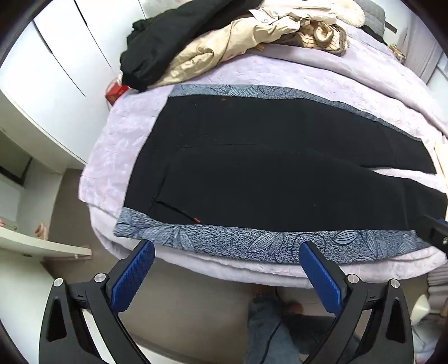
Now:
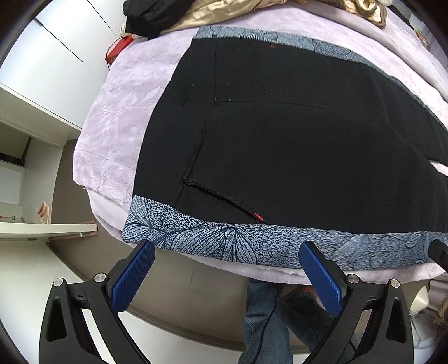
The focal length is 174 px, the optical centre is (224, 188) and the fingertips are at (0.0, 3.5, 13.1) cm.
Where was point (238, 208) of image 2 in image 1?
[185, 215]
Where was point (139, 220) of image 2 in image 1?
[124, 221]
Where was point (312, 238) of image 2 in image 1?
[230, 233]
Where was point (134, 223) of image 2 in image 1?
[122, 223]
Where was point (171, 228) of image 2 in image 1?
[143, 226]
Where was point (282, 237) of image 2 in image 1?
[209, 231]
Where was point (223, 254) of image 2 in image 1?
[172, 242]
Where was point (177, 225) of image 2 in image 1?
[147, 224]
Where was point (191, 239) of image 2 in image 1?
[153, 231]
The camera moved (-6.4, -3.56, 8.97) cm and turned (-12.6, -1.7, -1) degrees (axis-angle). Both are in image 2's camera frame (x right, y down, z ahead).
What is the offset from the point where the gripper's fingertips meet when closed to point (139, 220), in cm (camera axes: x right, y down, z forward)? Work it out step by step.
Match in image 1: (124, 221)
Lens distortion: too large to triangulate
Depth by eye ≈ 15.7 cm
Right of the camera ≈ -8.6 cm
Down from the camera ≈ 3.2 cm
Offset = (right, down, depth) − fingertips = (-8.6, 3.2, 15.7) − (0.0, 3.5, 13.1) = (-8.6, -0.3, 2.6) cm
If I closed now, would that point be between the fingertips? no
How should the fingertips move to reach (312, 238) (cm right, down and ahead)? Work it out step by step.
Match in image 1: (230, 233)
Lens distortion: too large to triangulate
Depth by eye ≈ 13.6 cm
Right of the camera ≈ 7.8 cm
Down from the camera ≈ 4.5 cm
Offset = (right, down, depth) − fingertips = (7.8, 4.5, 13.6) − (0.0, 3.5, 13.1) = (7.8, 1.0, 0.5) cm
If I closed now, would that point be between the fingertips? no
